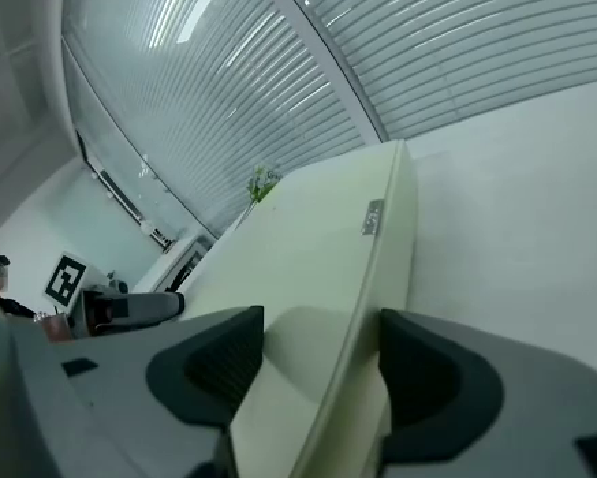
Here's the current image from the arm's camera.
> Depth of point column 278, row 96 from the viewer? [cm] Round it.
41
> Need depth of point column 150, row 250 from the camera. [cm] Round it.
254
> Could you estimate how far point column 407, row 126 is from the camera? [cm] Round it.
33
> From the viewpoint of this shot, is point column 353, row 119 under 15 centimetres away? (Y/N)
N
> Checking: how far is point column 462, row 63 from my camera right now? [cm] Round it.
20
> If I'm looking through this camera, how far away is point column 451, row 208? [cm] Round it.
18
